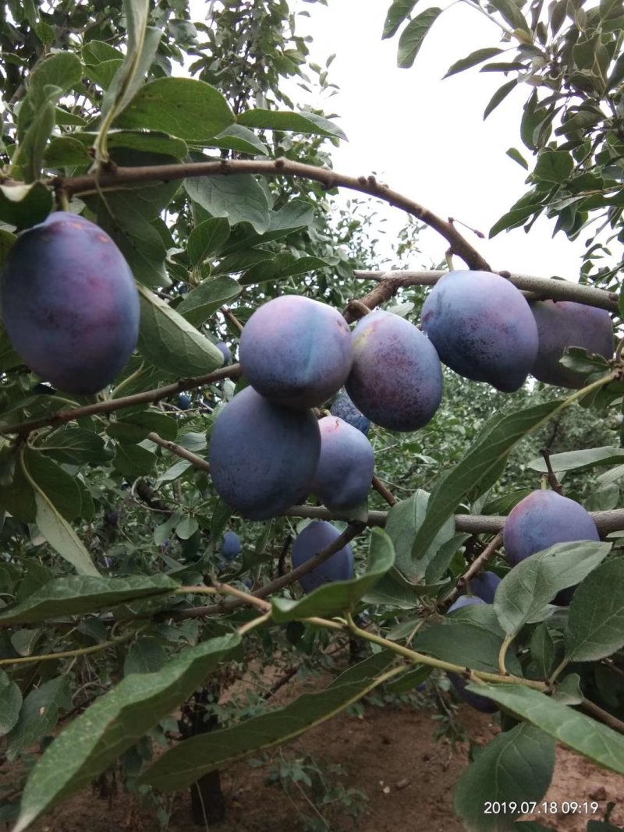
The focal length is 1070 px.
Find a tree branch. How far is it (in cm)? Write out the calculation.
Position in the image: (271, 171)
Edge pixels: (54, 178), (480, 255)
Size in the image = sqrt((480 - 54)^2 + (255 - 178)^2) = 433 px
Real size ≈ 19.0 cm
Distance from the camera = focal length * real size / size in the image = 1070 * 19.0 / 433 = 47.0 cm
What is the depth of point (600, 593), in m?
0.505
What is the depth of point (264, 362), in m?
0.491
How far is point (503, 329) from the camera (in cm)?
53.4
